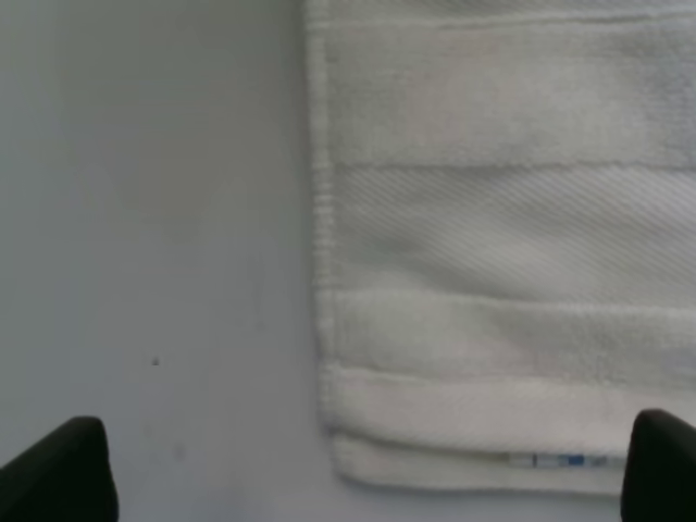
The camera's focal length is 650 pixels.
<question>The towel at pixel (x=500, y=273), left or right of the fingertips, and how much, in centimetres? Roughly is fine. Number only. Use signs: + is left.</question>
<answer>-3</answer>
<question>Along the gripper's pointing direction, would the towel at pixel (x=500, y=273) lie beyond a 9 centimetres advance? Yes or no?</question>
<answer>No.</answer>
